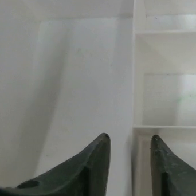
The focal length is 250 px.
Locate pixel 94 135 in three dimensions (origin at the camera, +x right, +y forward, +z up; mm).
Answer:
(-2, 178, -27)

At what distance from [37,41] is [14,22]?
0.092ft

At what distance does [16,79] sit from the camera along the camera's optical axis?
7.42 inches

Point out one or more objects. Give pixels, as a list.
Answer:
- white divider (135, 101)

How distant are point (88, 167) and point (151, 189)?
7.3 centimetres

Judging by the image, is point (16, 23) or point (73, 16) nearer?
point (16, 23)

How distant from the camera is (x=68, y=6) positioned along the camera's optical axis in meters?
0.204

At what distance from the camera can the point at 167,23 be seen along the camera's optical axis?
19.0 centimetres

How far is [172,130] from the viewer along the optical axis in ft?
0.415

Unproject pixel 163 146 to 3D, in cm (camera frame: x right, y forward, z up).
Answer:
(3.1, 11.5, -2.3)

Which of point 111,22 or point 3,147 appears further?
point 111,22

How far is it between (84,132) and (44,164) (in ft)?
0.119

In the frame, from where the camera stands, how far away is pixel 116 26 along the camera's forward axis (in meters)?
0.202

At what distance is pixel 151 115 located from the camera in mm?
171

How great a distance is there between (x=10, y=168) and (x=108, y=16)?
0.448 ft

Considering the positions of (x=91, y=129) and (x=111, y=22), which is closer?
(x=91, y=129)

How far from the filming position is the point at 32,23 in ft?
0.683

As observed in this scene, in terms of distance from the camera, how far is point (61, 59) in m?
0.204
